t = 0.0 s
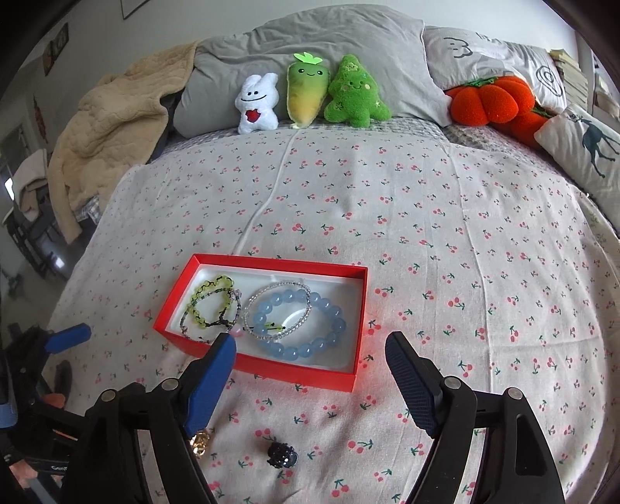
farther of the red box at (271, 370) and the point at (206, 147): the point at (206, 147)
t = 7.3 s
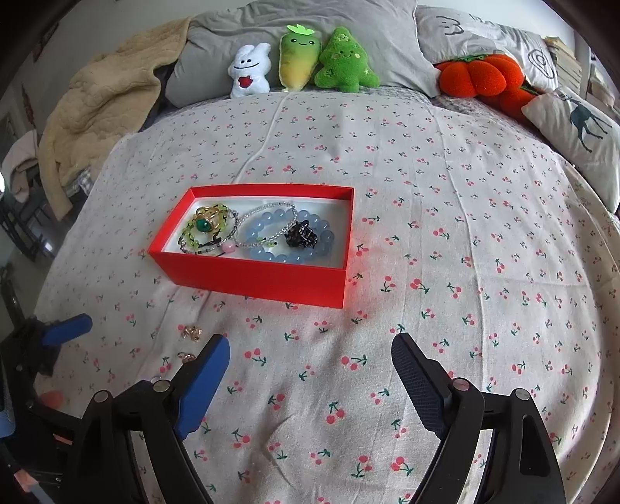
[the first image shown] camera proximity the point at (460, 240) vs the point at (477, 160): the point at (460, 240)
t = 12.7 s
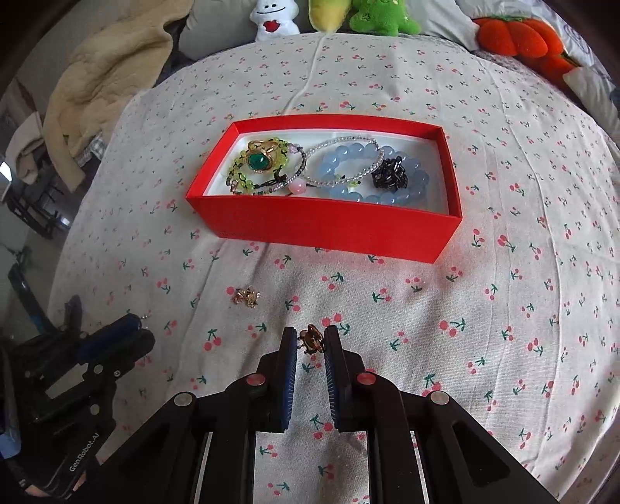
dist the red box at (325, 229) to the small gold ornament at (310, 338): 7 centimetres
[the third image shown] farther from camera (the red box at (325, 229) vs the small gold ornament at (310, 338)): the red box
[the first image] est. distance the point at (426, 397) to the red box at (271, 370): 13 centimetres
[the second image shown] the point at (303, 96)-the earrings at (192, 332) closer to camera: the earrings at (192, 332)
